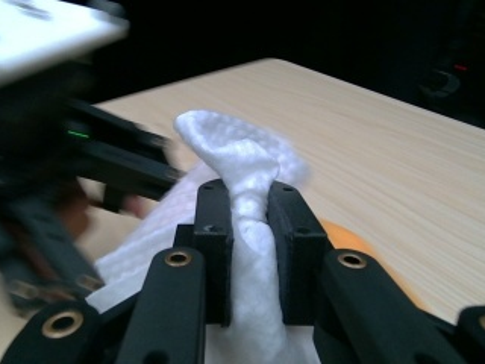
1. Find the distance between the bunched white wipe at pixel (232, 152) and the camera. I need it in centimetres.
10.7 cm
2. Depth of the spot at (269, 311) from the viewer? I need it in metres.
0.077 m
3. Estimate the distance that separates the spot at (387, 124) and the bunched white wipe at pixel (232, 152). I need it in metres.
0.412 m
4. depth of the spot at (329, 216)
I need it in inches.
12.3 in
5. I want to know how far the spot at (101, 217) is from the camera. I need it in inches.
11.6 in
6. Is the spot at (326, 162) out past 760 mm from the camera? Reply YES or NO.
NO
